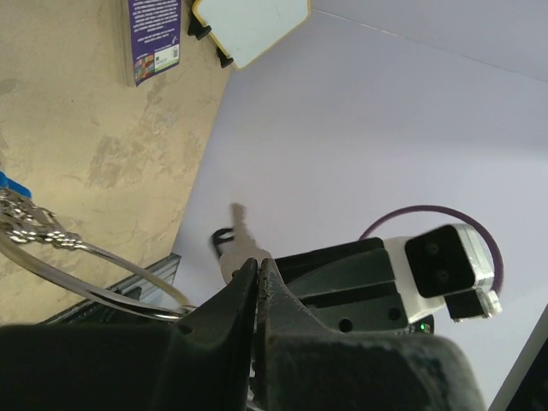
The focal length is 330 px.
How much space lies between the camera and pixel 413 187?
0.820 m

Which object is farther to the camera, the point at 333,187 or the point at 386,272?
the point at 333,187

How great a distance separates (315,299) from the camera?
0.615 feet

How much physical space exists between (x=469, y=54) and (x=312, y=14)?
0.376m

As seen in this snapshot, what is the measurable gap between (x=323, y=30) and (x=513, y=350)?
0.924 meters

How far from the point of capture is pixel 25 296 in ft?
1.459

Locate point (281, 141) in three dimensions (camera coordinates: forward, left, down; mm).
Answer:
(857, -7, -171)

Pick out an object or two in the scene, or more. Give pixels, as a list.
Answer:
- key (237, 235)

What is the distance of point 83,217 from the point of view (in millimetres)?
499

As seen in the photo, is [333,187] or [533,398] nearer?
[333,187]

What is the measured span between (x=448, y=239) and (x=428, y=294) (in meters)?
0.040

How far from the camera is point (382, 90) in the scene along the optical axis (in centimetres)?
80.4

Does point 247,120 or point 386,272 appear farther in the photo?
point 247,120

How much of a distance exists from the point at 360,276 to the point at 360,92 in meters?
0.706

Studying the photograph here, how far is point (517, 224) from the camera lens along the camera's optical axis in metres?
0.792

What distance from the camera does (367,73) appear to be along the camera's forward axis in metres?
0.804

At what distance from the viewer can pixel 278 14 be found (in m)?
0.675

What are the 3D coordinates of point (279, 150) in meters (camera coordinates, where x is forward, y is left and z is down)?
(0.860, -0.003, -0.150)
